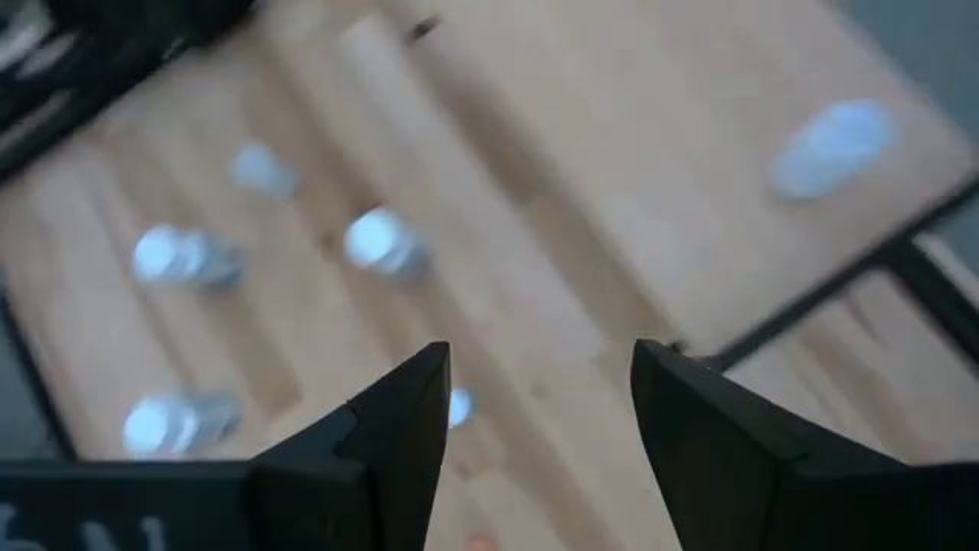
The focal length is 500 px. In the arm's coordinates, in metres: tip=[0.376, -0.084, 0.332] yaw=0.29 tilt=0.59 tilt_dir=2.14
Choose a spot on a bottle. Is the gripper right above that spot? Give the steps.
Bottle: at (178, 423)
Where the gripper would land: (576, 376)
Gap right in the image ≈ -0.329 m
Gap up in the image ≈ -0.042 m
Image right, in the arm's axes = (cos(yaw), sin(yaw)) = (cos(0.29), sin(0.29)) = (0.958, 0.286)
Image up, in the arm's axes = (-sin(yaw), cos(yaw)) = (-0.286, 0.958)
Move = gap right × image right + gap up × image up = -0.329 × (0.958, 0.286) + (-0.042) × (-0.286, 0.958) = (-0.303, -0.134) m
New position = tip + move = (0.376, -0.084) + (-0.303, -0.134) = (0.073, -0.218) m
Length of the move = √((-0.303)² + (-0.134)²) = 0.331 m
Lined up (within 0.02 m)? 0.331 ≥ 0.02, so no
